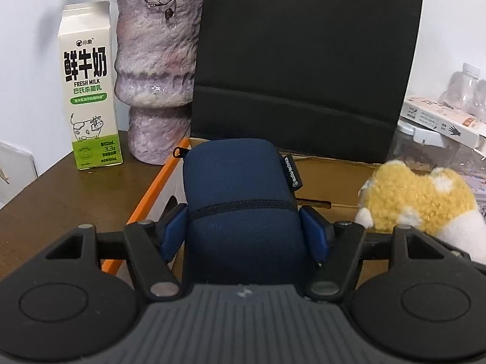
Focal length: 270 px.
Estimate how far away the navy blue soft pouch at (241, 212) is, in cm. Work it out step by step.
Real span: about 5.9 cm
Edges: (187, 213), (298, 211)
Span in the image = sqrt((298 - 187)^2 + (213 - 211)^2) = 111 px
Distance from the camera = focal length * real span / span in the image = 270 * 5.9 / 111 = 14.4 cm
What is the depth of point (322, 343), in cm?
4.1
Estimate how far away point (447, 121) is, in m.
0.27
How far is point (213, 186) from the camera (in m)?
0.15
